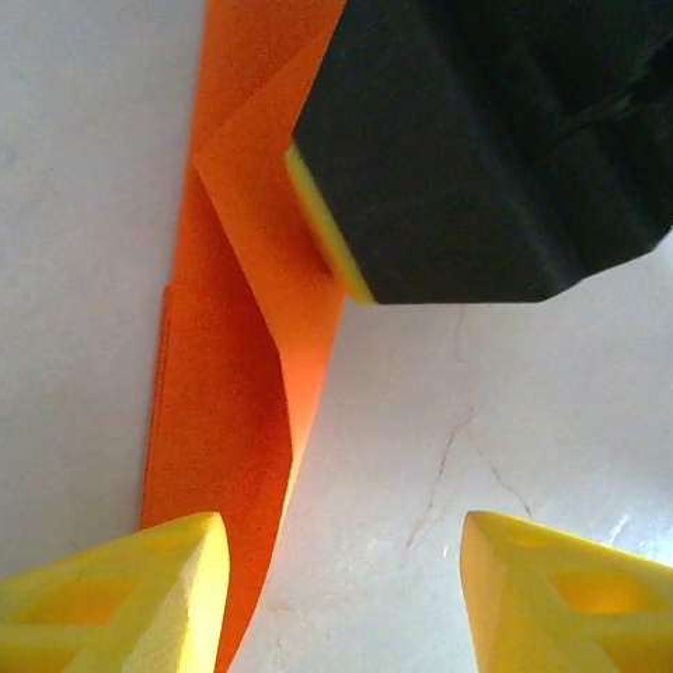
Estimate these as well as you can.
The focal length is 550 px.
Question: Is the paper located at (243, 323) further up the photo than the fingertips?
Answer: Yes

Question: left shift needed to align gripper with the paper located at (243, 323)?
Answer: Yes

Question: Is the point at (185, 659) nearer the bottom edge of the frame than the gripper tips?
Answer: Yes

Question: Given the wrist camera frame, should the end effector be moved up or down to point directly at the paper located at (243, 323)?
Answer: up

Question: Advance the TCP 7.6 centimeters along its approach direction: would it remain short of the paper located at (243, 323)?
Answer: No

